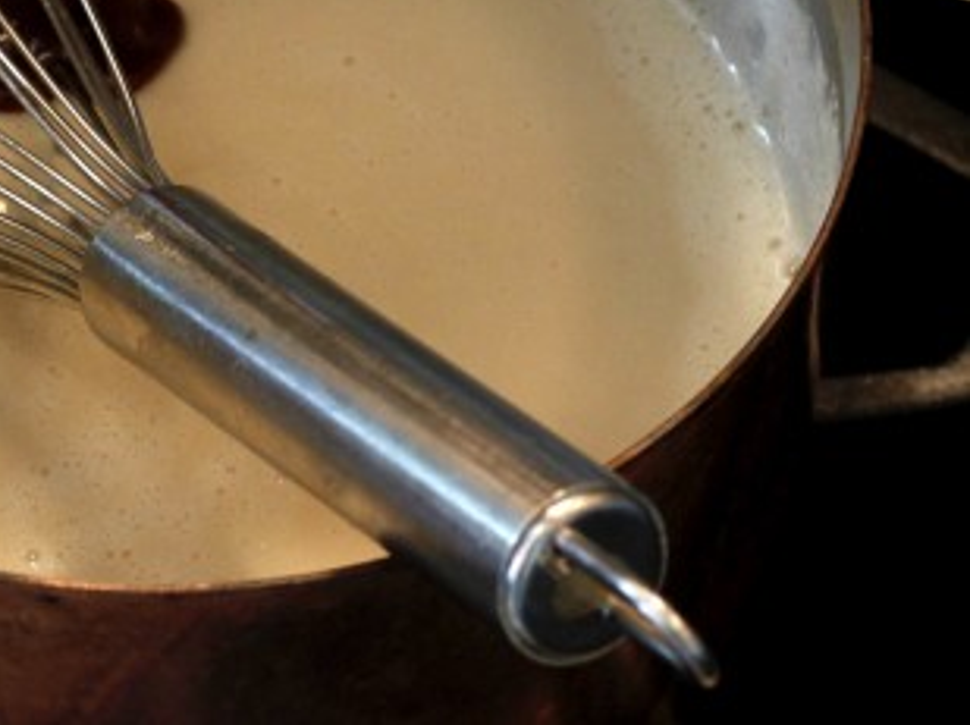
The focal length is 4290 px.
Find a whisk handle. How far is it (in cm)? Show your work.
Position in the image: (384, 431)
Edge pixels: (102, 230), (711, 663)
Span in pixels = √((711 - 102)² + (663 - 230)²) = 747 px
True span ≈ 10.6 cm
Depth = focal length · true span / span in pixels = 4290 · 10.6 / 747 = 60.9 cm
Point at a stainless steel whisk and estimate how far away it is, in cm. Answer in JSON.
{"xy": [155, 255], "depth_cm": 65.3}
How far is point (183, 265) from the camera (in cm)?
64.9
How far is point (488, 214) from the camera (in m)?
0.764
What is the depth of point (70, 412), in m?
0.721
